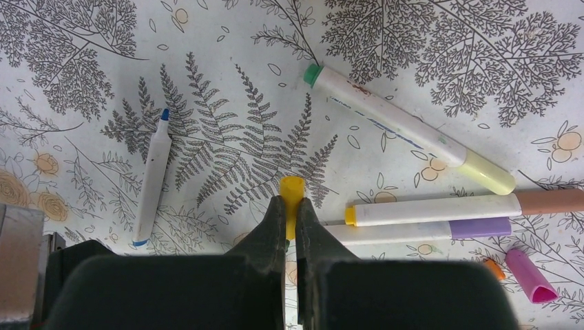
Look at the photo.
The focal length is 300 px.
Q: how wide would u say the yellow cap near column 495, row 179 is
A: 0.5 in
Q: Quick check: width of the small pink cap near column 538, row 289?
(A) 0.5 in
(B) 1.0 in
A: A
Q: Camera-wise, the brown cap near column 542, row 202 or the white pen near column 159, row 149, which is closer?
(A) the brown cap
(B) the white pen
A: A
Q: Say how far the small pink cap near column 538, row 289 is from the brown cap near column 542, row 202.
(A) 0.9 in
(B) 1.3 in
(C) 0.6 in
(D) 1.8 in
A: D
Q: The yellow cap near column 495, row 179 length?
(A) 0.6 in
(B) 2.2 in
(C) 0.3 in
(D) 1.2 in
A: D
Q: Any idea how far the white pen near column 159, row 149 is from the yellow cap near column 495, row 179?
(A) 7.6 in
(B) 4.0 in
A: A
